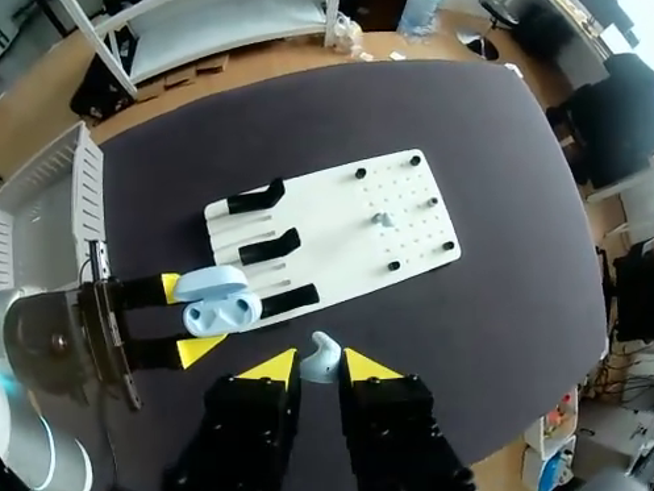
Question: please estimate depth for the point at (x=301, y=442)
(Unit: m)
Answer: Roughly 0.287 m.

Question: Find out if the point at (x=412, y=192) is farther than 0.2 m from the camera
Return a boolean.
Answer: True

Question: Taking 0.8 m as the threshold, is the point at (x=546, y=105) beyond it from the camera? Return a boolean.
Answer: True

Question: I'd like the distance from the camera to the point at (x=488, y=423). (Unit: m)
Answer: Roughly 0.306 m.

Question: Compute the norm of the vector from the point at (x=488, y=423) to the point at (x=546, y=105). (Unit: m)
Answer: Roughly 2.119 m.

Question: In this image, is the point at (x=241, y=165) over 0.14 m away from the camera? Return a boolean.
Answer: True

